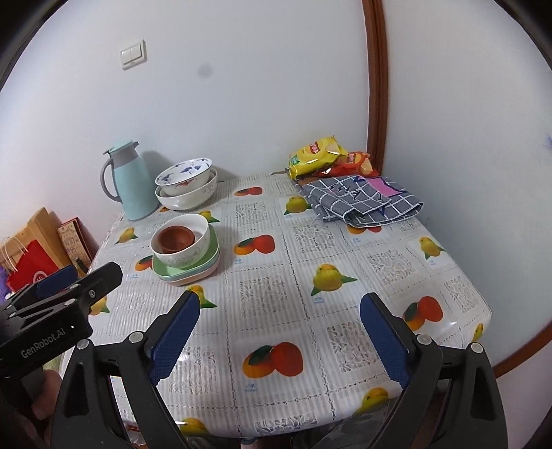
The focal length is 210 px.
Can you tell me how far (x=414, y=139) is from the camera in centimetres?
52.7

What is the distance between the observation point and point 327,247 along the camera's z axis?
42.1 cm

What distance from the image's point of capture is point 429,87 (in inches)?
14.73

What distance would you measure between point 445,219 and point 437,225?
0.044 m

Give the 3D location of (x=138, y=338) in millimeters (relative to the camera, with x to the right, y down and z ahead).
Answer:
(-61, 44, 69)

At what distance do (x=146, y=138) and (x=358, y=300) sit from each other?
0.746 m

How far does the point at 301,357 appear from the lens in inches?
10.15

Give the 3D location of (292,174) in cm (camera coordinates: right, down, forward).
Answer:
(3.7, -18.1, 61.5)

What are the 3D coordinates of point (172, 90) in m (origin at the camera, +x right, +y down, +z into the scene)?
(-0.333, -0.447, 0.480)

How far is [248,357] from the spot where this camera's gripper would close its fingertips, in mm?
193

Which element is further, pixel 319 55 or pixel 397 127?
pixel 397 127

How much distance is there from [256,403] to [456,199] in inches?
24.81

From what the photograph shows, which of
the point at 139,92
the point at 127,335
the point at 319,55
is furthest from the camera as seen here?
the point at 319,55

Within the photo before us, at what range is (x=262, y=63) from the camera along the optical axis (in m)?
0.495

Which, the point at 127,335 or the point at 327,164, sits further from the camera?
the point at 327,164

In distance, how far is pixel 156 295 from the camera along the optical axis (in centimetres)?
34.8

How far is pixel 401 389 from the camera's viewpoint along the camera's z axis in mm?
200

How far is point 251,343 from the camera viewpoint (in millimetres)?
277

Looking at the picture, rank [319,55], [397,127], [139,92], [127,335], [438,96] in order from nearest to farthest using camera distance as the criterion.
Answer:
[127,335], [438,96], [139,92], [319,55], [397,127]

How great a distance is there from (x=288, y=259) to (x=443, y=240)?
0.483 metres

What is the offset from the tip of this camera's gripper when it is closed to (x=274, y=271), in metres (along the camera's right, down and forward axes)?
(-0.012, 0.029, 0.252)

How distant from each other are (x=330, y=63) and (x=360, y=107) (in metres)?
0.202

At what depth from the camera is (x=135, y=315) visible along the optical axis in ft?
1.017

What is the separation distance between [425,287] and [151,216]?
0.716 m

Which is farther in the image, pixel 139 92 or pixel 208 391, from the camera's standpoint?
pixel 139 92

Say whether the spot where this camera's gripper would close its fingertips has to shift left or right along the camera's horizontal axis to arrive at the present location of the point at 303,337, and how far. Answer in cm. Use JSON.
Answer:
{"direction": "right", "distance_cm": 3.2}

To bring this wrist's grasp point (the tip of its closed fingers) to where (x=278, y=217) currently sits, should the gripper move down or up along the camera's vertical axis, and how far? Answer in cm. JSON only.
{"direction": "up", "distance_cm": 7.9}
